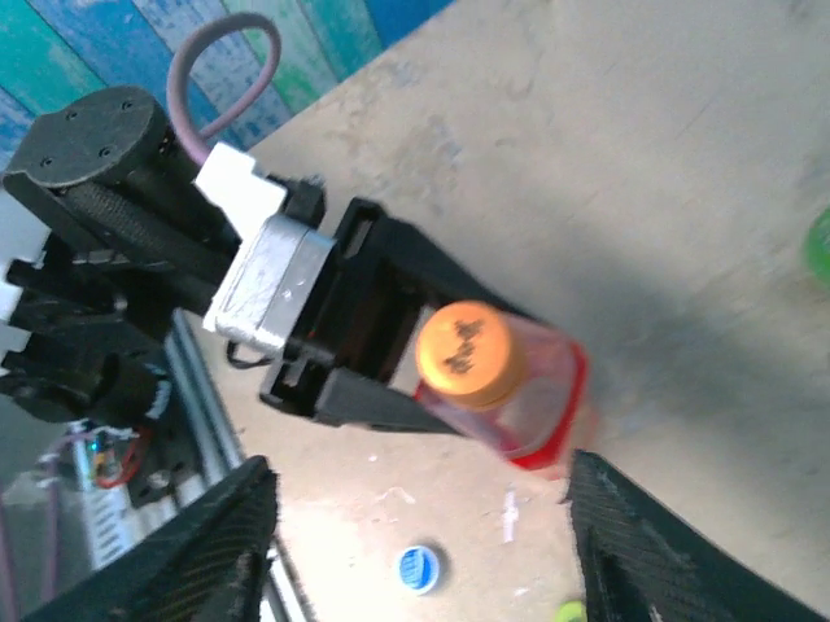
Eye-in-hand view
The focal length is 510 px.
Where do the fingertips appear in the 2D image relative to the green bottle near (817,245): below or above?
below
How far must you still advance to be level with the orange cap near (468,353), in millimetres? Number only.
52
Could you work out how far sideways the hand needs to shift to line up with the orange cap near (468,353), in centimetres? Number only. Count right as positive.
1.3
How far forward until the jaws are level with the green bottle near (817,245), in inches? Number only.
9.9
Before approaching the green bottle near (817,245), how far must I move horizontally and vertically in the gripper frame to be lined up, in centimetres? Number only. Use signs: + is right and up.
26.4, -4.6
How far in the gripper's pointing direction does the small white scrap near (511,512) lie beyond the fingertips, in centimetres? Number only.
16.9
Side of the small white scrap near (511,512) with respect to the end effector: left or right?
right
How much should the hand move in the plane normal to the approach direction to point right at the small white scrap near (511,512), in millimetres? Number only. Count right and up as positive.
61, -207
